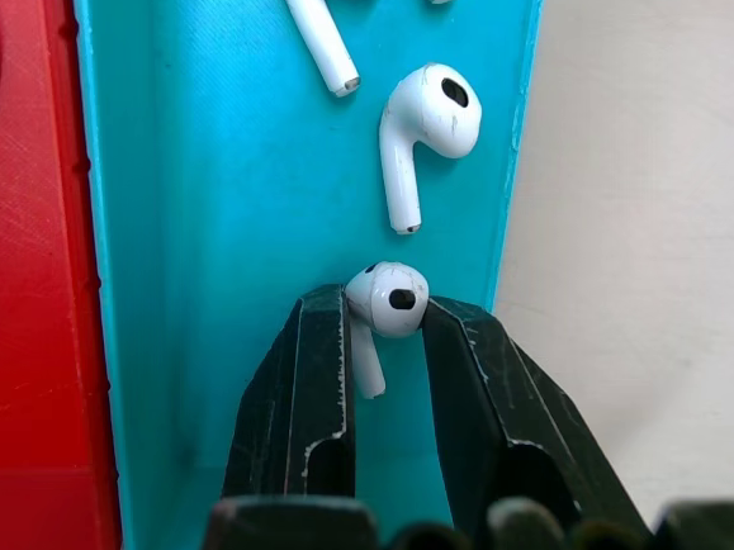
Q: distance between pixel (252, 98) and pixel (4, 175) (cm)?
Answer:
Approximately 4.5 centimeters.
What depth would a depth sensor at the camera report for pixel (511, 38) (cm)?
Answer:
Looks like 9.6 centimeters.
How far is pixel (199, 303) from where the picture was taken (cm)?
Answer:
It's about 9.8 centimeters away.
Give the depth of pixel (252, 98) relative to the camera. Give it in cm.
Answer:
Roughly 9.1 centimeters.
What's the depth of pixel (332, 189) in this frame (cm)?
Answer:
That's 9.9 centimeters.
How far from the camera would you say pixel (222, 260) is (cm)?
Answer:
Roughly 9.6 centimeters.
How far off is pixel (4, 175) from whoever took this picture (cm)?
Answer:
About 8.2 centimeters.
